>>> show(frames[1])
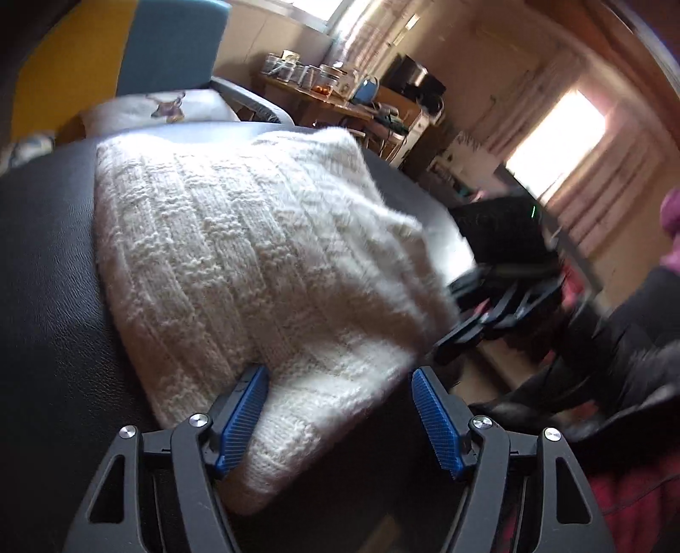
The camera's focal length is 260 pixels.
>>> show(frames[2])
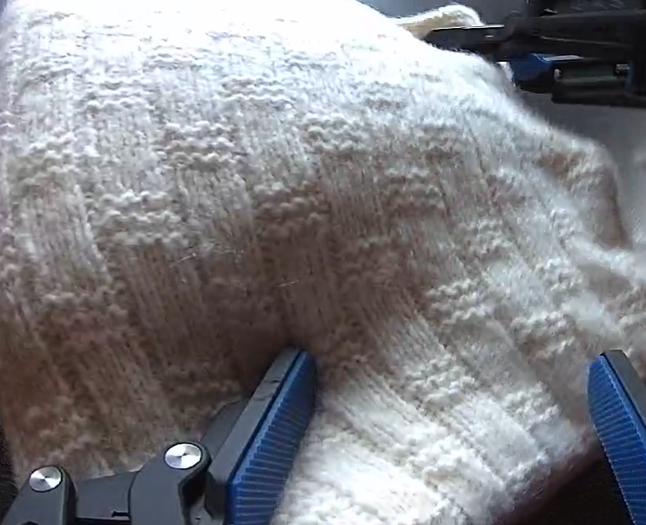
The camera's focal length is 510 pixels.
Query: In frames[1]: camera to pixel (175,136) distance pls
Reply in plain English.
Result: Estimated at 29.0 centimetres.
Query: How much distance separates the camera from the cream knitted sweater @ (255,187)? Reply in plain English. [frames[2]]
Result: It's about 11.8 centimetres away.
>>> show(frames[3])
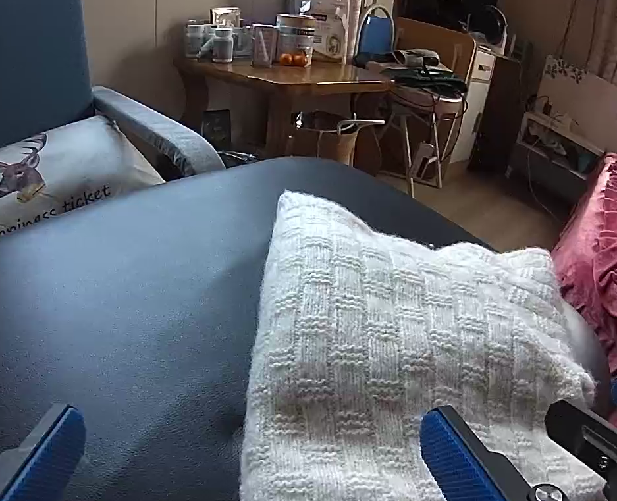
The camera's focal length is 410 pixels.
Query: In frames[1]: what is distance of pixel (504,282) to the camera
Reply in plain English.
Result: It's about 20.8 centimetres away.
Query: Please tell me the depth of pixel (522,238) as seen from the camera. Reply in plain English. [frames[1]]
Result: Looks like 19.7 centimetres.
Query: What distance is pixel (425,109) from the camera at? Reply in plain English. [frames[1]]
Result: It's roughly 184.7 centimetres from the lens.
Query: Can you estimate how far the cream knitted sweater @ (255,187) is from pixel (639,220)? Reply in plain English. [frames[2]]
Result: I get 30.3 centimetres.
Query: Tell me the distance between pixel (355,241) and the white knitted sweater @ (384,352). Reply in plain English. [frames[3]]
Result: It comes to 9.1 centimetres.
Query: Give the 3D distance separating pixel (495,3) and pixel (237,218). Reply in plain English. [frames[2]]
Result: I'd say 58.0 centimetres.
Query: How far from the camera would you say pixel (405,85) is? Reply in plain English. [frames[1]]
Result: I'd say 176.2 centimetres.
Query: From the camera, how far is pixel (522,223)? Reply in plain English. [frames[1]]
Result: About 18.9 centimetres from the camera.
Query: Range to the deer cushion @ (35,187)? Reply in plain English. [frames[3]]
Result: Its depth is about 60.6 centimetres.
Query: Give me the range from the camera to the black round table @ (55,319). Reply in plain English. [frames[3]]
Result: Somewhere near 28.5 centimetres.
